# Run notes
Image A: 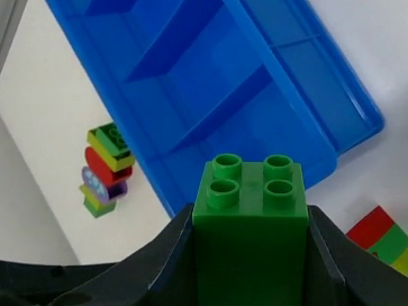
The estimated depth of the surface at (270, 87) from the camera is 38.6 centimeters.
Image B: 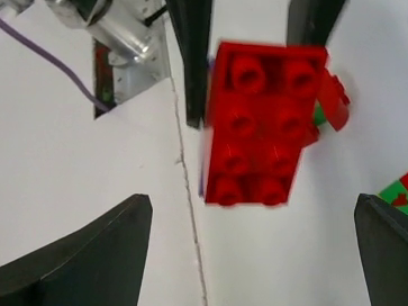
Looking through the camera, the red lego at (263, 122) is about 13.6 centimeters away.
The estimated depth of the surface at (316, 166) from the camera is 41.3 centimeters.
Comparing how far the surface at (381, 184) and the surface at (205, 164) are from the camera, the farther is the surface at (381, 184).
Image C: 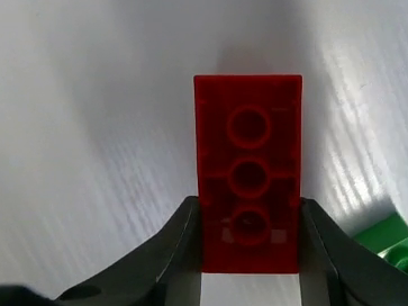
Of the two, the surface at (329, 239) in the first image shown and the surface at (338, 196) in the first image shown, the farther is the surface at (338, 196) in the first image shown.
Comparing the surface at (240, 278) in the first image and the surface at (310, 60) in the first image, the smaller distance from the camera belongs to the surface at (240, 278) in the first image.
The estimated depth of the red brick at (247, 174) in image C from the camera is 13.8 centimeters.
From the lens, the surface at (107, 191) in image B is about 55.8 centimeters away.
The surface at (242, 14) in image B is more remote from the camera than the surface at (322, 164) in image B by 13.9 centimeters.
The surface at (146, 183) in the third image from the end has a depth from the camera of 59.2 centimeters.
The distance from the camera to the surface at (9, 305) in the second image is 7.3 centimeters.
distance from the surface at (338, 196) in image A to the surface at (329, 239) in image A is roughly 28.5 centimeters
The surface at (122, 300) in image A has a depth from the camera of 7.3 centimeters.
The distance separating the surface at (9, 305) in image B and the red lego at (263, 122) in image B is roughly 8.6 centimeters.
